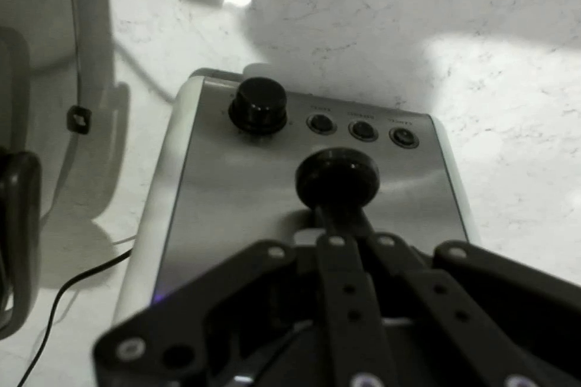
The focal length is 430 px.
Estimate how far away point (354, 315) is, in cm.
8.9
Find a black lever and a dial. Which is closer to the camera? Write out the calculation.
Black lever: at (337, 175), depth ≈ 16.3 cm
Dial: at (259, 105), depth ≈ 20.6 cm
Depths: 16.3 < 20.6
Closer: black lever
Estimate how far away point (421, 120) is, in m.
0.242
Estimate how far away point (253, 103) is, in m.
0.206
